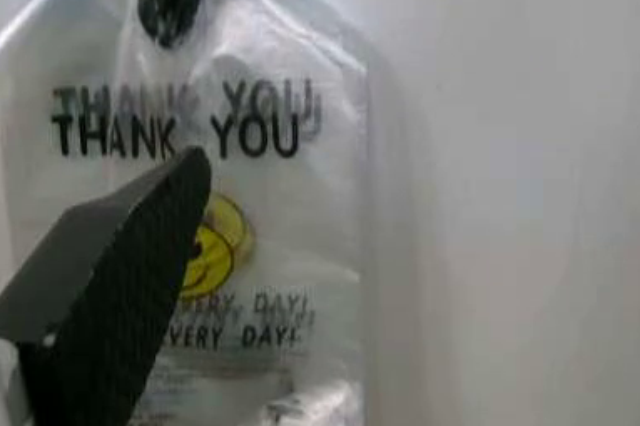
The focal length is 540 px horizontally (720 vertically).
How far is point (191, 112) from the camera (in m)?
0.482
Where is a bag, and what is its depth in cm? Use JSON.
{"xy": [151, 52], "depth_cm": 48.0}
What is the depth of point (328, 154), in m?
0.476
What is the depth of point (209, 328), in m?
0.498
